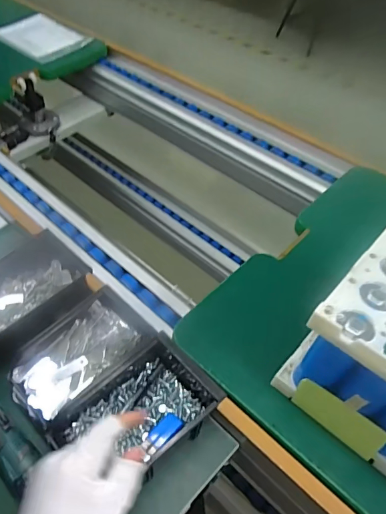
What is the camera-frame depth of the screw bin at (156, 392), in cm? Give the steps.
Opposite edges: (54, 445), (172, 340)
True size across the view ≈ 17.7 cm
Size in the image = √((172 − 54)² + (445 − 340)²) = 158 px
Focal length ≈ 400 px
Depth = focal length × true size / size in the image = 400 × 17.7 / 158 = 44.8 cm
